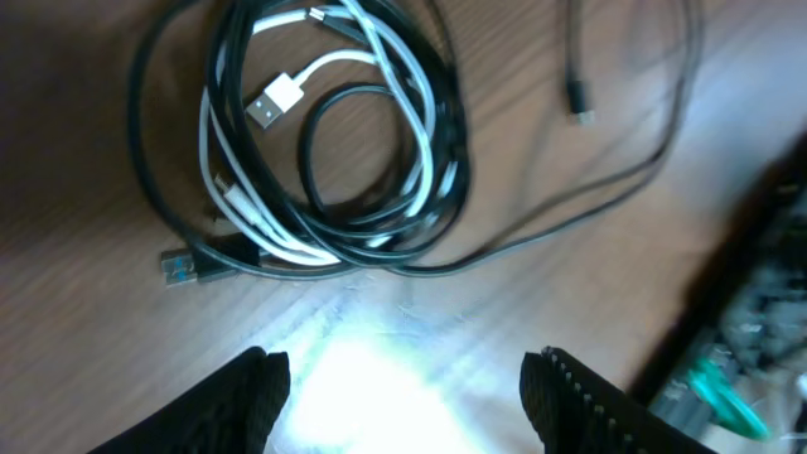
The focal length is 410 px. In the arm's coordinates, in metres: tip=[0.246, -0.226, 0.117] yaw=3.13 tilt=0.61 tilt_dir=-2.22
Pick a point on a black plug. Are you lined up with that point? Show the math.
Black plug: pixel (189, 262)
Going straight down, the gripper lands at: (309, 297)
Gap right in the image ≈ -0.055 m
Gap up in the image ≈ 0.019 m
Image right, in the arm's axes = (cos(yaw), sin(yaw)) = (cos(3.13), sin(3.13)) = (-1.000, 0.012)
Image up, in the arm's axes = (-sin(yaw), cos(yaw)) = (-0.012, -1.000)
Move = gap right * image right + gap up * image up = -0.055 * (-1.000, 0.012) + 0.019 * (-0.012, -1.000) = (0.055, -0.020) m
Goal = tip + move = (0.246, -0.226) + (0.055, -0.020) = (0.301, -0.246) m
Length of the move = sqrt(0.055^2 + (-0.020)^2) = 0.059 m
Lined up (within 0.02 m)? 0.059 >= 0.02, so no
